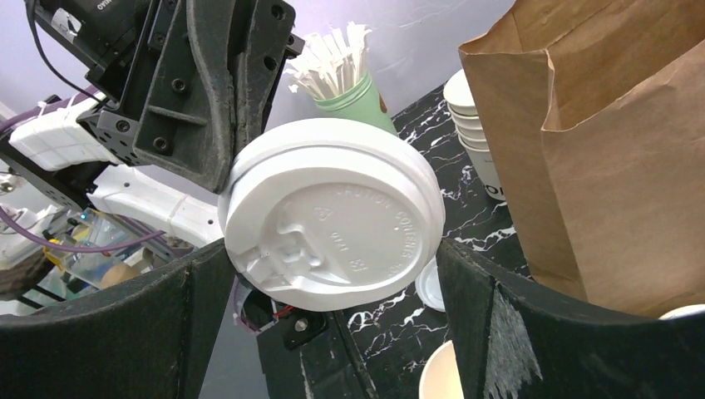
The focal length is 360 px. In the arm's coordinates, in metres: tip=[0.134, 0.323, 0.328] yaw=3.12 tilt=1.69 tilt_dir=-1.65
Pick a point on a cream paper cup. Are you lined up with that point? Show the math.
Cream paper cup: at (480, 157)
Where the gripper would land if lowered vertically: (334, 245)
Gap right in the picture ~ 0.087 m
Gap up in the picture ~ 0.269 m
Picture right, in the arm's axes = (cos(yaw), sin(yaw)) = (cos(3.12), sin(3.12)) = (-1.000, 0.022)
Picture up, in the arm's axes = (-sin(yaw), cos(yaw)) = (-0.022, -1.000)
Move = gap right * picture right + gap up * picture up = 0.087 * (-1.000, 0.022) + 0.269 * (-0.022, -1.000) = (-0.093, -0.267) m
Goal = tip + move = (0.134, 0.323) + (-0.093, -0.267) = (0.041, 0.056) m
Length of the move = sqrt((-0.093)**2 + (-0.267)**2) = 0.283 m
Lined up (within 0.02 m)? 0.283 >= 0.02, so no
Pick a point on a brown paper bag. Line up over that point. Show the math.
Brown paper bag: at (584, 66)
Where the gripper would land if lowered vertically: (334, 245)
Gap right in the picture ~ 0.168 m
Gap up in the picture ~ 0.170 m
Picture right, in the arm's axes = (cos(yaw), sin(yaw)) = (cos(3.12), sin(3.12)) = (-1.000, 0.022)
Picture up, in the arm's axes = (-sin(yaw), cos(yaw)) = (-0.022, -1.000)
Move = gap right * picture right + gap up * picture up = 0.168 * (-1.000, 0.022) + 0.170 * (-0.022, -1.000) = (-0.172, -0.166) m
Goal = tip + move = (0.134, 0.323) + (-0.172, -0.166) = (-0.038, 0.157) m
Length of the move = sqrt((-0.172)**2 + (-0.166)**2) = 0.239 m
Lined up to begin with (within 0.02 m)? 0.239 >= 0.02, so no
